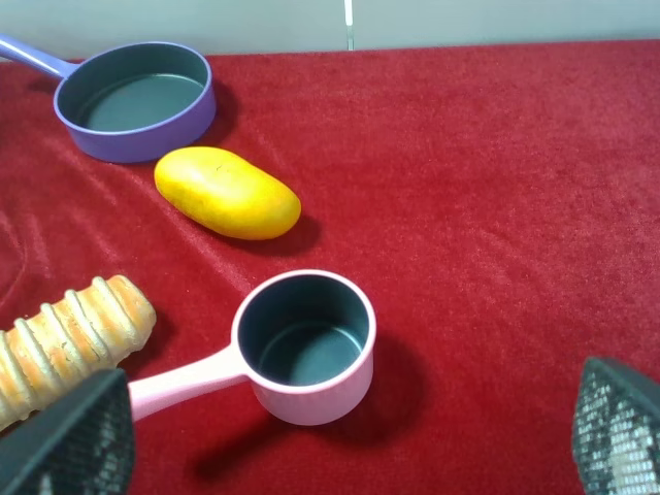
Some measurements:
The longest measurement of the smooth yellow-orange oval toy mango located at (x=228, y=192) is around 11.3 centimeters.
The smooth yellow-orange oval toy mango located at (x=228, y=192) is roughly 6.0 centimeters across.
Of the two, the red cloth desktop located at (x=495, y=186) and the small pink plastic saucepan located at (x=306, y=345), the farther is the red cloth desktop.
Going straight from the shallow purple frying pan located at (x=135, y=100) to the small pink plastic saucepan located at (x=306, y=345) covers 33.4 centimeters.
For the shallow purple frying pan located at (x=135, y=100) versus the smooth yellow-orange oval toy mango located at (x=228, y=192), the deeper object is the shallow purple frying pan.
The smooth yellow-orange oval toy mango located at (x=228, y=192) and the red cloth desktop located at (x=495, y=186) sit about 22.0 centimeters from each other.
